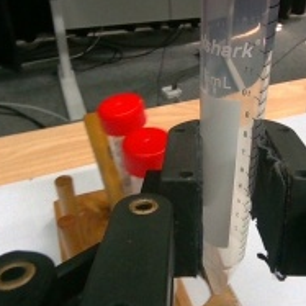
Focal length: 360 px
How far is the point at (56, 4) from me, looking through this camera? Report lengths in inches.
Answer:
56.9 in
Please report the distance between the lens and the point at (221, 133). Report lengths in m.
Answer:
0.076 m
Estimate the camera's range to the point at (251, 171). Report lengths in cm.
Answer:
8.5 cm
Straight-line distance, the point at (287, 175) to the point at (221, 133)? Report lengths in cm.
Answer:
1.6 cm
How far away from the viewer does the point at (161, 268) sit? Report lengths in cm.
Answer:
5.5 cm
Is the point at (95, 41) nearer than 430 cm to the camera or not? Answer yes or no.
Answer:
yes
